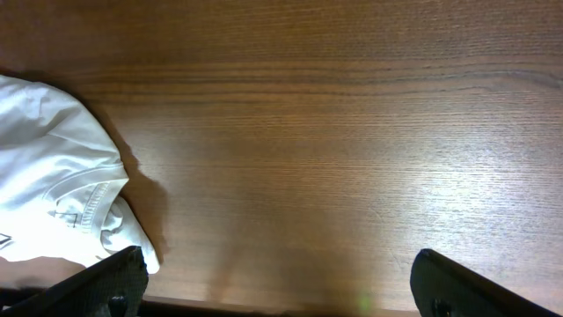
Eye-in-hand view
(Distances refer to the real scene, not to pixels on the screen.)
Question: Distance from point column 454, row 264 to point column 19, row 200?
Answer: ~0.40 m

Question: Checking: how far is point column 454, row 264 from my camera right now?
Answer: ~0.08 m

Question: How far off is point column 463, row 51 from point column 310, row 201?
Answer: ~0.19 m

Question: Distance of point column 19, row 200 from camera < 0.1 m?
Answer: No

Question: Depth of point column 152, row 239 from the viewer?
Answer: ~0.38 m

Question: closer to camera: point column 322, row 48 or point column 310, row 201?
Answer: Point column 322, row 48

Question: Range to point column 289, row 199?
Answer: ~0.31 m

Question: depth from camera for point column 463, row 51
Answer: ~0.22 m

